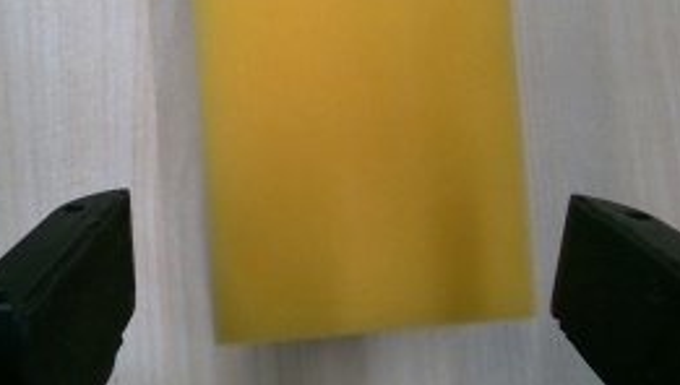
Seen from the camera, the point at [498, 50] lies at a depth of 12.7 centimetres.
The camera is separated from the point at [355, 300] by 12.2 centimetres.
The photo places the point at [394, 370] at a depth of 15.8 centimetres.
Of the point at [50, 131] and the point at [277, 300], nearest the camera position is the point at [277, 300].
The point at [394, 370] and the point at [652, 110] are 10.2 centimetres apart.
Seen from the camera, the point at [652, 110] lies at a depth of 16.6 centimetres.
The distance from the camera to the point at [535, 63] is 16.2 centimetres.
